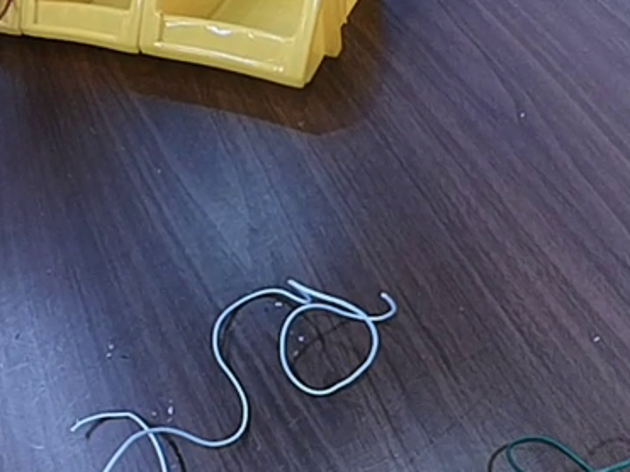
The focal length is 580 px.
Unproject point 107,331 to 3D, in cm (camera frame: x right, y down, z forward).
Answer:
(-10.8, 5.0, 28.6)

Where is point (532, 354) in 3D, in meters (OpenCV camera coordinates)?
(0.106, 0.057, 0.263)

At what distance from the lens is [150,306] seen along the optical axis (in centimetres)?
29.2

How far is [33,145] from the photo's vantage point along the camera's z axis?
36.1 centimetres

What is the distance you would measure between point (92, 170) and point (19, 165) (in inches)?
2.37

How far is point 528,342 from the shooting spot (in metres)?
0.266

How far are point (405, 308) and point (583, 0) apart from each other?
0.998 feet

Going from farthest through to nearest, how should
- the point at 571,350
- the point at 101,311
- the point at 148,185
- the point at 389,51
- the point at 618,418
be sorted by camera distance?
the point at 389,51 > the point at 148,185 > the point at 101,311 > the point at 571,350 > the point at 618,418

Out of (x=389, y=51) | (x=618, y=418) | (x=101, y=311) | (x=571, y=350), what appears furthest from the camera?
(x=389, y=51)

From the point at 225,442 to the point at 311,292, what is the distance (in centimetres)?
8.6

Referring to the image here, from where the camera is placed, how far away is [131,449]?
25.4 centimetres

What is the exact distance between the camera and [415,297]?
0.931 ft

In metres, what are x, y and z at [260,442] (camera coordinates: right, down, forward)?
(-0.025, 0.095, 0.253)

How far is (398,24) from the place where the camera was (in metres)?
0.392

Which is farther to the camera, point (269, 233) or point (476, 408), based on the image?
point (269, 233)

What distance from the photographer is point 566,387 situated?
0.828 ft

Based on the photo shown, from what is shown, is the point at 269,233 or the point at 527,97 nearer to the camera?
the point at 269,233

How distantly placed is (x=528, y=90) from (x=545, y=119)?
0.084 ft

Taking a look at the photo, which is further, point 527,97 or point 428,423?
point 527,97

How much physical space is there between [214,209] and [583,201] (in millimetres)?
210

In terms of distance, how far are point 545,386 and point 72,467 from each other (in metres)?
0.232

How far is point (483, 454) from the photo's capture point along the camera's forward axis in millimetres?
241

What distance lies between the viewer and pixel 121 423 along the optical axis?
0.855 feet
